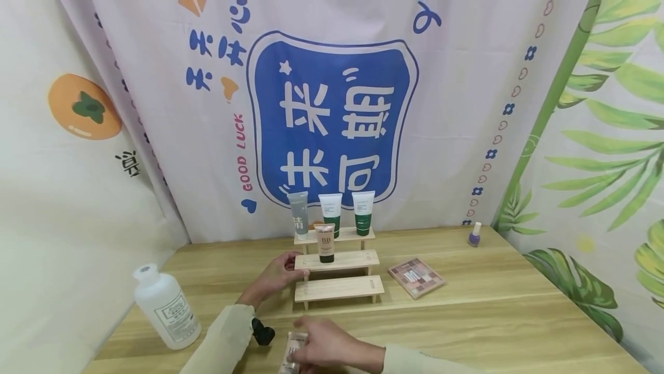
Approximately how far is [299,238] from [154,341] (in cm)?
37.9

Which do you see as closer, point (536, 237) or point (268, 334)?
point (268, 334)

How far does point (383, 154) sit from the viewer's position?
2.261 feet

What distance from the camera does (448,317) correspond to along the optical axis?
1.726ft

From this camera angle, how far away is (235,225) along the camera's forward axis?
30.57 inches

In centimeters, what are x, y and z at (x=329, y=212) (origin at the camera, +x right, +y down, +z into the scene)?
(-2.4, 6.6, 58.1)

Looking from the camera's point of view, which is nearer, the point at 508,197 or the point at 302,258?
the point at 302,258

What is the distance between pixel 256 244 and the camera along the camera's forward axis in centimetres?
79.3

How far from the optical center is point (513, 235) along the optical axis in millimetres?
757

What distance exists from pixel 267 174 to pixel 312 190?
0.131 metres

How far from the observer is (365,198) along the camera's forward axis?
57.6 centimetres

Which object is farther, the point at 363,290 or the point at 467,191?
the point at 467,191

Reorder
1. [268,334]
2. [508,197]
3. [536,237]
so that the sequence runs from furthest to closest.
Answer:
[508,197] → [536,237] → [268,334]

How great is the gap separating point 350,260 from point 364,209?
0.454 feet

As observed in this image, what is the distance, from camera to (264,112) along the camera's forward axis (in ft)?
1.952

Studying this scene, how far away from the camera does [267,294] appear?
516 millimetres

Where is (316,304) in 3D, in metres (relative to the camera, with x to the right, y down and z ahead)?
(-0.054, 0.299, 0.575)

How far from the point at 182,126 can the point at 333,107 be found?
1.216 ft

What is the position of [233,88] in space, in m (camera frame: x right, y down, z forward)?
(-0.241, -0.248, 0.563)

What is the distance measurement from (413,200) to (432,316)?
36.1 cm

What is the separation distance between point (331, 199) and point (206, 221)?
0.434m

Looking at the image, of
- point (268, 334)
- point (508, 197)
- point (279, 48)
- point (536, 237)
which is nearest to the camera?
point (268, 334)

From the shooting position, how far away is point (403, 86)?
1.959ft
